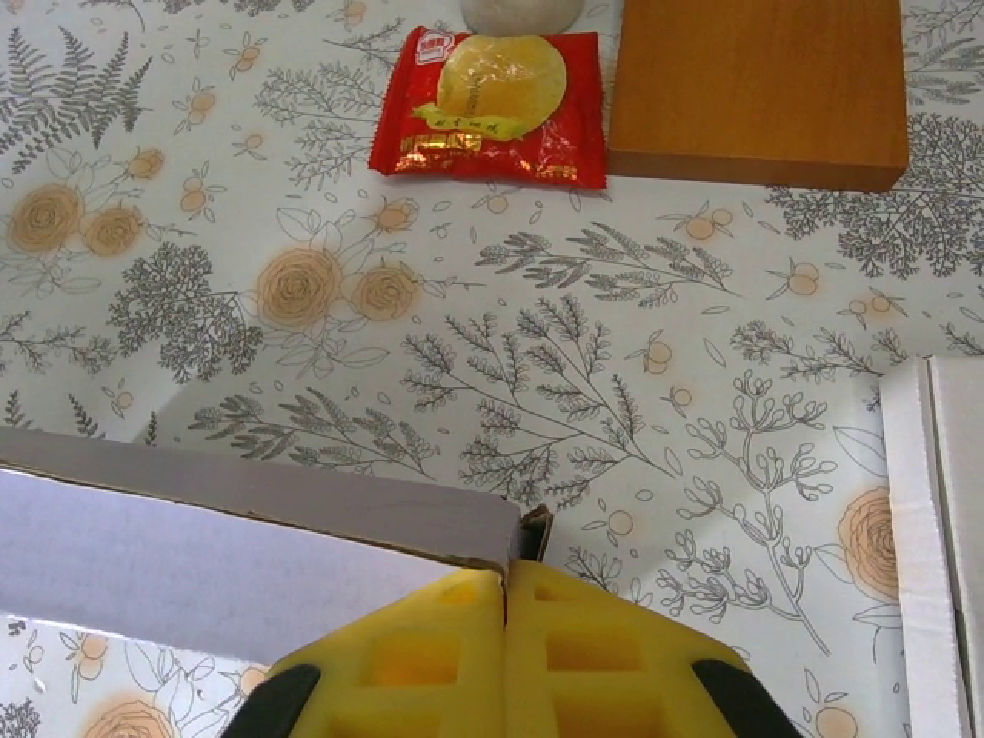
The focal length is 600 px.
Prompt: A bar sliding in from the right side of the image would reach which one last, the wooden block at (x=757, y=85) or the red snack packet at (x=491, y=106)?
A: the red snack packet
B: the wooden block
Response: A

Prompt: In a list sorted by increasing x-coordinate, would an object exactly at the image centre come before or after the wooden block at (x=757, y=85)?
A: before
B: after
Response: A

